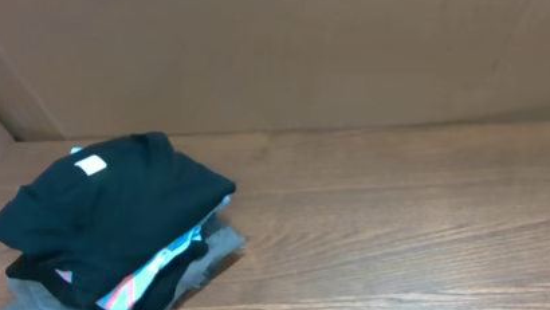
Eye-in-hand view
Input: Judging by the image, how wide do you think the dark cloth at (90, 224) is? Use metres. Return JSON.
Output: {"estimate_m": 0.252}
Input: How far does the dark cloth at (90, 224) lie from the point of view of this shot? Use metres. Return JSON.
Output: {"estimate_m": 0.541}
